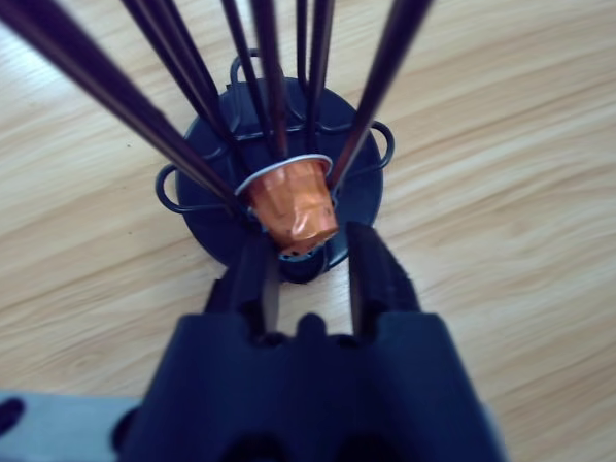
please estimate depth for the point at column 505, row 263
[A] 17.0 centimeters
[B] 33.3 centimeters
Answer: A
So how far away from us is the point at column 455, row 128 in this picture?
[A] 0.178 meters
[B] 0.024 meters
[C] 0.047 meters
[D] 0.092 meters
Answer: A
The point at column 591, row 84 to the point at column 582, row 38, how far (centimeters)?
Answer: 3.0 centimeters
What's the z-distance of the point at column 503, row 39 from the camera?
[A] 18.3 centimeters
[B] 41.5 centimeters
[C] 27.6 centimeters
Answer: A
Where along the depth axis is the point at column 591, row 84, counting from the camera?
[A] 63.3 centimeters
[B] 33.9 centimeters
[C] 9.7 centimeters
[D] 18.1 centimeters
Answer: D
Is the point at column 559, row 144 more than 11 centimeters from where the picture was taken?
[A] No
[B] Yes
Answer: B
